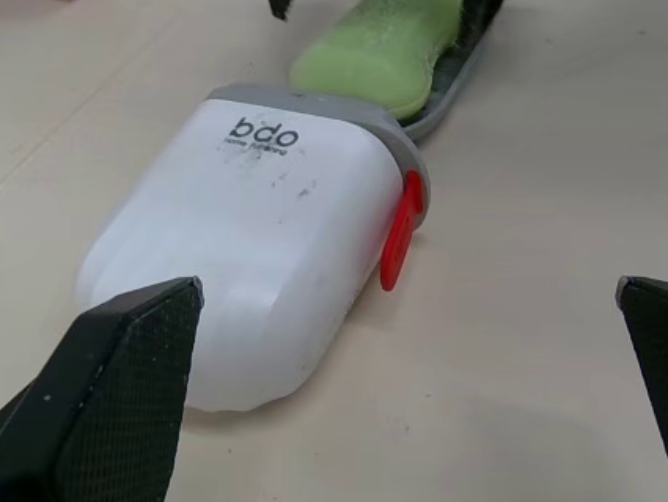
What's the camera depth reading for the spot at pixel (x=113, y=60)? 29.0 cm
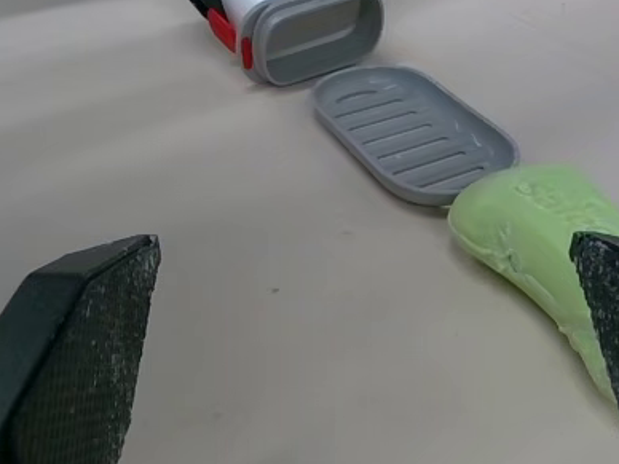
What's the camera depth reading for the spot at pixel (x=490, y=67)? 28.9 cm
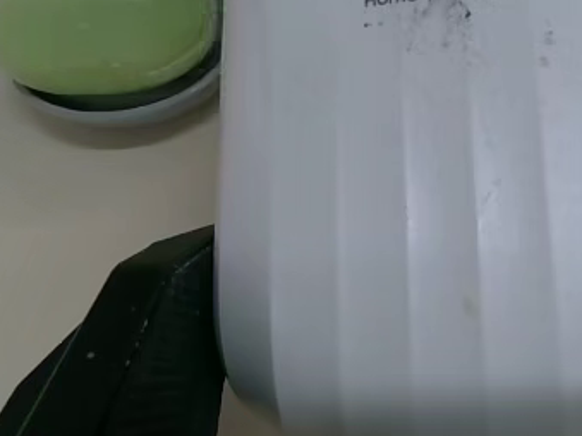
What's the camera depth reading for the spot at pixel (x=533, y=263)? 6.8 cm
